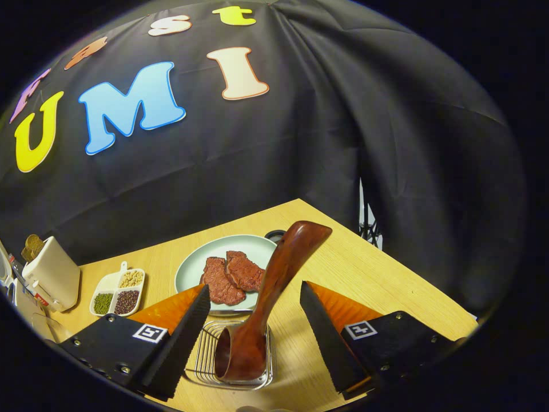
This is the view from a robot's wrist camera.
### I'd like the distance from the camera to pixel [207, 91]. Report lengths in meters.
0.435

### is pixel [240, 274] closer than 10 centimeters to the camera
no

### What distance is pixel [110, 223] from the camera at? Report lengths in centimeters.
40.5

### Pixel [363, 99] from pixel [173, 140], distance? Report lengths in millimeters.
626

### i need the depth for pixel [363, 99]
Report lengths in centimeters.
46.2

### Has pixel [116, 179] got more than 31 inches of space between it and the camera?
no

